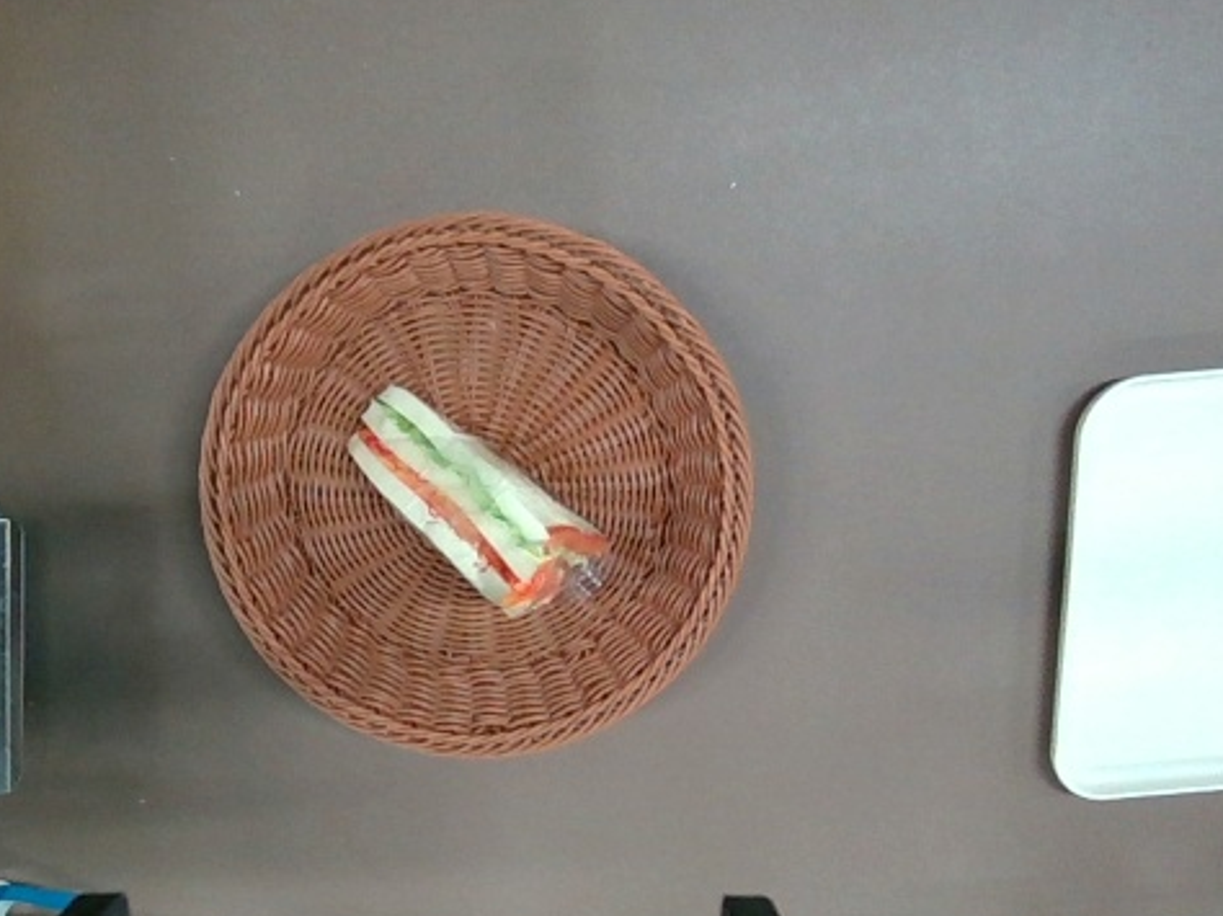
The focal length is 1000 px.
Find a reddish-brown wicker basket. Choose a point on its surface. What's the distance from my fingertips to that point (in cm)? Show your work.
Where the fingertips would meet: at (433, 912), depth ≈ 16.3 cm
Reddish-brown wicker basket: at (669, 620), depth ≈ 56.3 cm
Ahead = object depth − fingertip depth = 56.3 − 16.3 = 40.0 cm
Right of the fingertips ≈ 10.3 cm
Down from the fingertips ≈ -3.6 cm
Distance = √(ahead² + right² + down²) = √(40.0² + 10.3² + (-3.6)²) = 41.5 cm
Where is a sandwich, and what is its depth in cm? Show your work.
Position in the image: (468, 501)
Edges: (439, 551), (504, 464)
Apparent span = √((504 − 439)² + (551 − 464)²) = 109 px
True span ≈ 5.3 cm
Depth = focal length × true span ÷ apparent span = 1000 × 5.3 ÷ 109 = 48.6 cm
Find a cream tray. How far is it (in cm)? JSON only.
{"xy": [1201, 579], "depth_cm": 59.2}
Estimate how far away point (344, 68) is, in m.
0.519
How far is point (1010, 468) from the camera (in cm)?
57.7
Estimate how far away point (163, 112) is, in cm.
52.5
